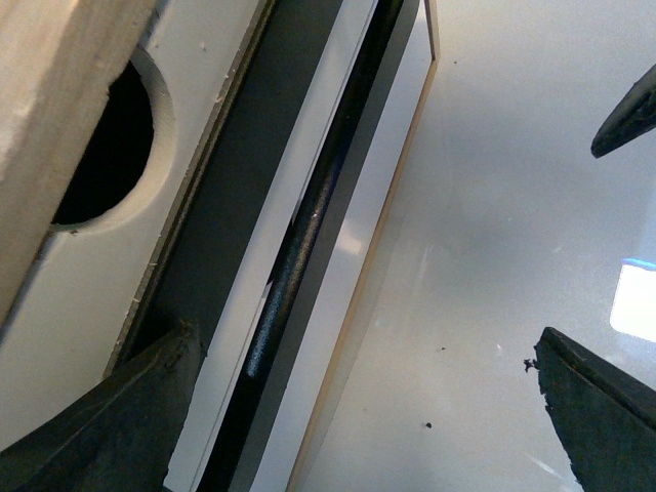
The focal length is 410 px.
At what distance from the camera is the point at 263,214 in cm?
12.5

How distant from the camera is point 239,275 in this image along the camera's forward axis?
0.396ft

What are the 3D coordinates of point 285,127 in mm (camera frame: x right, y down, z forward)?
(-12, -37, 120)

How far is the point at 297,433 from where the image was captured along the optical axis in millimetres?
223

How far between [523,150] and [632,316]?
0.11 metres

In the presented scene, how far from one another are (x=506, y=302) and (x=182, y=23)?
21.5 cm

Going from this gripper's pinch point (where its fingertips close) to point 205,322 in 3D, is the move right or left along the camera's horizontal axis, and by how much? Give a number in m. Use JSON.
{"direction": "left", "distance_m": 0.042}

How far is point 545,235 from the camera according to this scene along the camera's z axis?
0.781 feet

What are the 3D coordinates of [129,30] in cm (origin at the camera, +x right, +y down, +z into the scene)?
(-3.7, -4.1, 7.5)

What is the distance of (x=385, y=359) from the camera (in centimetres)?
24.8

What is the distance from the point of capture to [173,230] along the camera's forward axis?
9.6cm

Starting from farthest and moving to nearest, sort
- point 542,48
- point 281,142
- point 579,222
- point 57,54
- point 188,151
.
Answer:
1. point 542,48
2. point 579,222
3. point 281,142
4. point 188,151
5. point 57,54

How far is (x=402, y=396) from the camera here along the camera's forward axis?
0.24m

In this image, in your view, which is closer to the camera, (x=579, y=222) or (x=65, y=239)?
(x=65, y=239)

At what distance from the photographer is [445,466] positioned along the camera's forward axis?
22.2cm

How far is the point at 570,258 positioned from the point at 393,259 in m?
0.10

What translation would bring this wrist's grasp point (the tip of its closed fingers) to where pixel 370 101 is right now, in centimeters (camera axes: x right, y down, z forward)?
(0.2, -5.9, 0.0)

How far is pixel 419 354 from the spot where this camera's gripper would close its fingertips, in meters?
0.15

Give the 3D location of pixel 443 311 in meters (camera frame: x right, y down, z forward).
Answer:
(0.069, 0.036, 0.245)

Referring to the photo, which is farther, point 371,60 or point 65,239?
point 371,60

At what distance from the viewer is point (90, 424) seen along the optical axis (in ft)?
0.22

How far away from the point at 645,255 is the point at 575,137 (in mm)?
80

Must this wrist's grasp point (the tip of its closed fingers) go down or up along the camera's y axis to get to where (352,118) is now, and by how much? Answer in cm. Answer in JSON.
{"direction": "up", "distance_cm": 5.4}

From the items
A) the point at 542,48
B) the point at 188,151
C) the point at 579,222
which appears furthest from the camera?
the point at 542,48

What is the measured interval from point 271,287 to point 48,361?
0.152 feet

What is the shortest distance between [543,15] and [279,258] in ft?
0.96

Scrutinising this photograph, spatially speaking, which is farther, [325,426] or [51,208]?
[325,426]
